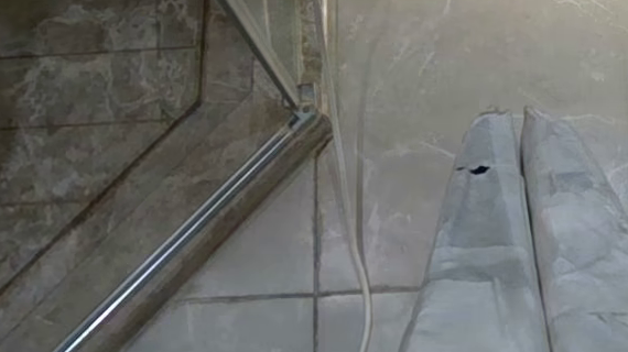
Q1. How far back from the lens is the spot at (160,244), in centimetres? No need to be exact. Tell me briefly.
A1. Relative to the camera, the spot at (160,244) sits at a depth of 64 cm.

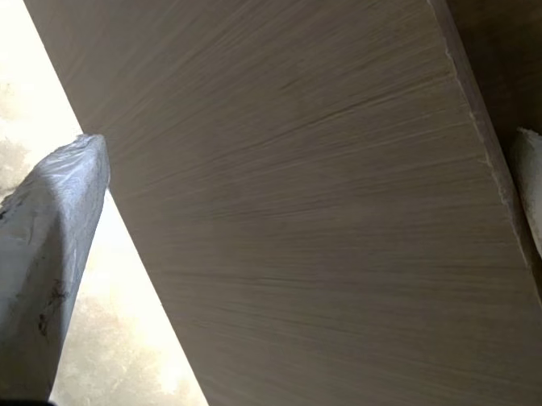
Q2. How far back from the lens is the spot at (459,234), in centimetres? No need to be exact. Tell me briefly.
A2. Relative to the camera, the spot at (459,234) sits at a depth of 13 cm.

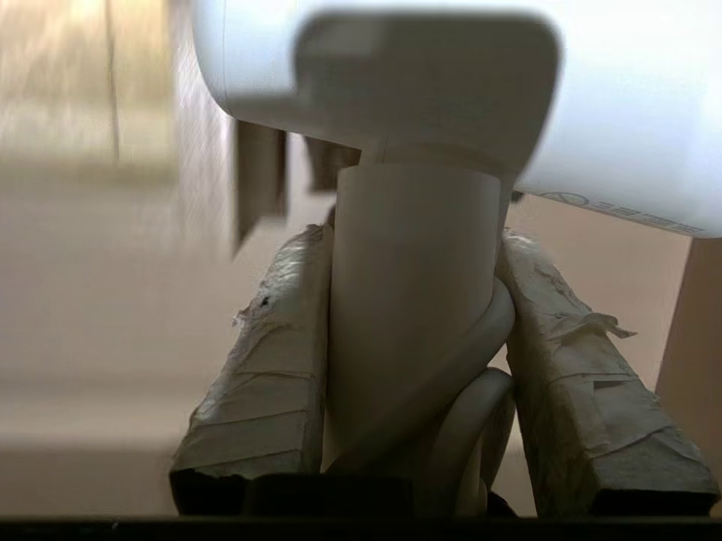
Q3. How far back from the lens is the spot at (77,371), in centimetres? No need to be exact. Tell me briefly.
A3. Relative to the camera, the spot at (77,371) sits at a depth of 26 cm.

